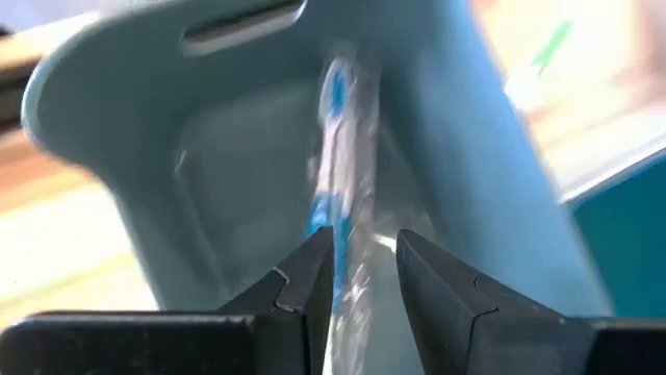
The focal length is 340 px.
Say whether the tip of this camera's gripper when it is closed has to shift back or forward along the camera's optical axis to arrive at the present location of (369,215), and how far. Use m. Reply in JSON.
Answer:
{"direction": "forward", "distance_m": 0.059}

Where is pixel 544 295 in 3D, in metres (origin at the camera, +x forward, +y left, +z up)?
(0.136, -0.085, -0.043)

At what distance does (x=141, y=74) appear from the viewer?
0.375 feet

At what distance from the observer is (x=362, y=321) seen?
0.547 ft

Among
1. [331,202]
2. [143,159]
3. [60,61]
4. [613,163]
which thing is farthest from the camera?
[613,163]

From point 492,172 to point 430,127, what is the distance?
0.125 feet

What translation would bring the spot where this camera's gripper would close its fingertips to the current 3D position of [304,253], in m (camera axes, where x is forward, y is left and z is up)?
(-0.024, 0.018, 0.003)

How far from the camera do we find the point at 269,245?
0.171 m

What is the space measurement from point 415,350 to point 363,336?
33 millimetres

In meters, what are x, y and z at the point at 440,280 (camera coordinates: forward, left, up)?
(0.072, -0.023, -0.019)

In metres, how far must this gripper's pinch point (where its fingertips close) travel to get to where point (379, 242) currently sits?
0.073

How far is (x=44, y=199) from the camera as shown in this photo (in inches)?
6.36

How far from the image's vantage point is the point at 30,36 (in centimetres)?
16.3

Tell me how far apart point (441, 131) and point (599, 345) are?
12.7cm

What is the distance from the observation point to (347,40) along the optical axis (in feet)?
0.496

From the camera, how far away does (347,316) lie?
16.0 centimetres

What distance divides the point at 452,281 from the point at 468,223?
0.102 metres

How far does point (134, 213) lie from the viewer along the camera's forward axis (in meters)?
0.122

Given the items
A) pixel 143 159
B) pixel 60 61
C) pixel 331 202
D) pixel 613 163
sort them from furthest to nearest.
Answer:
pixel 613 163 → pixel 331 202 → pixel 143 159 → pixel 60 61

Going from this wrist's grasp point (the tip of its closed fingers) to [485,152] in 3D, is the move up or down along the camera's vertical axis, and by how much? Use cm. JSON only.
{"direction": "up", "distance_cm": 3.4}

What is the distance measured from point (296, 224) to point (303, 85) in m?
0.072

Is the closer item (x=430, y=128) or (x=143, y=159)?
(x=143, y=159)

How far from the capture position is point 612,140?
0.212 metres

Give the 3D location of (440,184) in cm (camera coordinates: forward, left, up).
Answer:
(17.2, -5.4, 0.3)

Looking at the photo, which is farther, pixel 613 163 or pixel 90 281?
pixel 613 163

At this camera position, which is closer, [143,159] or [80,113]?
[80,113]

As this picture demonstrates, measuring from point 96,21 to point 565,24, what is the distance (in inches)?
8.93
